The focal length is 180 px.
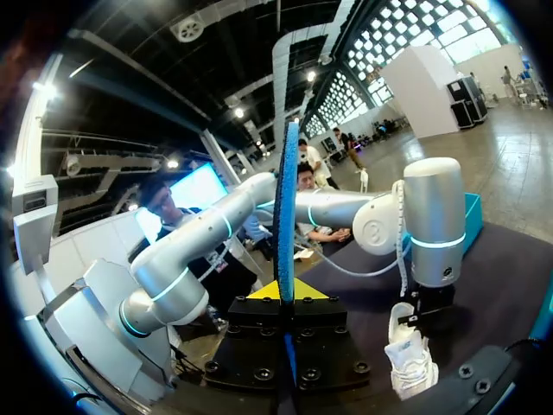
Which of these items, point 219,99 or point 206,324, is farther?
point 219,99

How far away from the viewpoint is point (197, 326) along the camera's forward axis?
7.058 ft

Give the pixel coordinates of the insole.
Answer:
[285, 208]

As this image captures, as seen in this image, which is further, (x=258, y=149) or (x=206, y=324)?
(x=258, y=149)

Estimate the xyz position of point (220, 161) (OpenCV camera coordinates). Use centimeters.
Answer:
(-263.0, -198.5, 650.7)

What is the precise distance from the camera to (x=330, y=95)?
6.88m

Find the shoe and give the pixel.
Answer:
(410, 357)

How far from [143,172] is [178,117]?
228.9 centimetres

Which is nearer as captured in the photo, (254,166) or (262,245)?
(262,245)

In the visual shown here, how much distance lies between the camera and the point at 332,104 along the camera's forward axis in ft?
23.18

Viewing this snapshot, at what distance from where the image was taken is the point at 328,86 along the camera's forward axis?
6.66 meters

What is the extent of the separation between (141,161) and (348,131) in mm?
8474

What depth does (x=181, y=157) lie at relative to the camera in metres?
6.01

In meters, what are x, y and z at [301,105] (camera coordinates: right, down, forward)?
(0.611, -4.983, 7.383)

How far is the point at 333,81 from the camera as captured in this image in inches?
253.08

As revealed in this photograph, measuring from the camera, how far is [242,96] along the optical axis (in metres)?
5.57

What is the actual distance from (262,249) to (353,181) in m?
3.07

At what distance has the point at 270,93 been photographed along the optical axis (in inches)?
243.68

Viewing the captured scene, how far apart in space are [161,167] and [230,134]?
11.027ft
